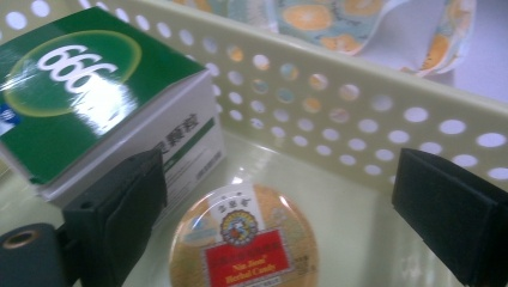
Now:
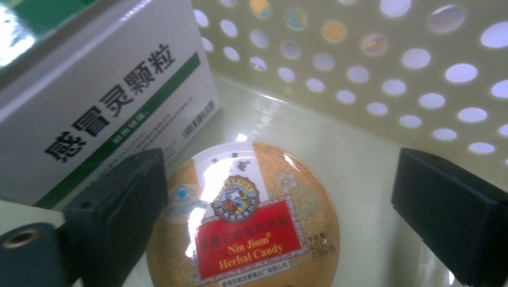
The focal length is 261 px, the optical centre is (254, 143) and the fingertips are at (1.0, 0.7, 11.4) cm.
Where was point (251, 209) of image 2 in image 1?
[251, 236]
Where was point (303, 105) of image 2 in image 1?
[291, 155]
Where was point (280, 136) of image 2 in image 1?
[273, 180]
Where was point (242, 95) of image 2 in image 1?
[243, 146]
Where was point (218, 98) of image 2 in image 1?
[224, 149]
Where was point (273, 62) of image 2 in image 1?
[268, 123]
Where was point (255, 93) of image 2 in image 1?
[253, 145]
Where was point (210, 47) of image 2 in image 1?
[220, 109]
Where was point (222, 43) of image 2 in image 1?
[229, 107]
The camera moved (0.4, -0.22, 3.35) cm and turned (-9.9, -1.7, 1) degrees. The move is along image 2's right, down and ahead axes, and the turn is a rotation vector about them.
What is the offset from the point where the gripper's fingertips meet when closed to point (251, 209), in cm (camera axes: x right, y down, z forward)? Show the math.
In image 1: (251, 236)
Lens distortion: small
Without the rotation = (251, 236) rotated by (9.9, 1.7, -1) degrees = (260, 188)
Shift in y = 188 − 209 = -21 px
Pixels from centre = 188 − 143 = 45 px
Depth = (focal length × move down − pixels from centre × move ahead) ÷ shift = (261 × (-0.22) − 45 × 3.35) ÷ (-21) = (-57.42 − 150.75) ÷ (-21) = -208.17 ÷ (-21) = 9.9 cm
Right of the camera = (x − centre x) × depth ÷ focal length = (251 − 254) × 9.9 ÷ 261 = -0.1 cm
Down from the camera = (y − centre y) × depth ÷ focal length = (209 − 143) × 9.9 ÷ 261 = 2.5 cm
Offset = (right, down, depth) − fingertips = (-0.1, 2.5, 9.9) − (1.0, 0.7, 11.4) = (-1.1, 1.8, -1.5) cm
Is that point where the fingertips would close? maybe
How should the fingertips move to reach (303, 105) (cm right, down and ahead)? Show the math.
In image 1: (291, 155)
Lens distortion: small
Without the rotation = (291, 155) rotated by (9.9, 1.7, -1) degrees = (299, 109)
Shift in x = 299 − 303 = -4 px, too small to triangulate
Depth by eye ≈ 14.0 cm
Right of the camera = (x − centre x) × depth ÷ focal length = (303 − 254) × 14.0 ÷ 261 = 2.6 cm
Down from the camera = (y − centre y) × depth ÷ focal length = (105 − 143) × 14.0 ÷ 261 = -2.0 cm
Offset = (right, down, depth) − fingertips = (2.6, -2.0, 14.0) − (1.0, 0.7, 11.4) = (1.6, -2.7, 2.6) cm
Is that point where the fingertips would close? no
